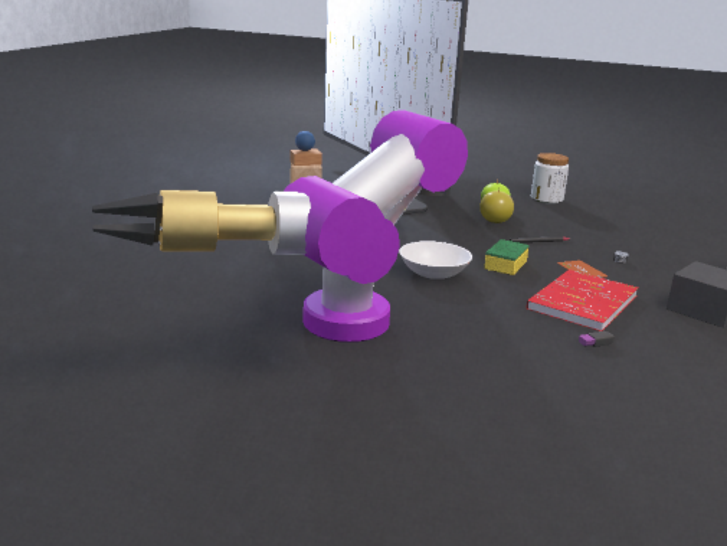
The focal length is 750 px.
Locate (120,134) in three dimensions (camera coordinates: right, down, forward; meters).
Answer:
(-0.709, -0.403, 2.228)

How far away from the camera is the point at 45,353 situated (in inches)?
38.91

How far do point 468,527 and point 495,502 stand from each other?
0.169 ft

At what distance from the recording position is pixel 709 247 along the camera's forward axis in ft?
5.08

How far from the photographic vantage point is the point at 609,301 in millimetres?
1204

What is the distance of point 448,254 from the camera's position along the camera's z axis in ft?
4.46

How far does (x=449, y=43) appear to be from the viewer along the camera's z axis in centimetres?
138.0

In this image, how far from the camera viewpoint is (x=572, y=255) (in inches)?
57.13

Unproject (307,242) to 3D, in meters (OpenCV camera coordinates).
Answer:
(-0.066, -0.036, 0.890)

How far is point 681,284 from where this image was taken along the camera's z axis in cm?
119.6

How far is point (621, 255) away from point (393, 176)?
0.64 m

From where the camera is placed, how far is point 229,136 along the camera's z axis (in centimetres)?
229.9

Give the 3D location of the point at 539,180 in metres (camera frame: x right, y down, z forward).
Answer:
(0.423, -0.222, 1.782)

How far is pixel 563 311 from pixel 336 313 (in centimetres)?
36.8

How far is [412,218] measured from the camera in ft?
5.33

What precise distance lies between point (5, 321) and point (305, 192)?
0.49m
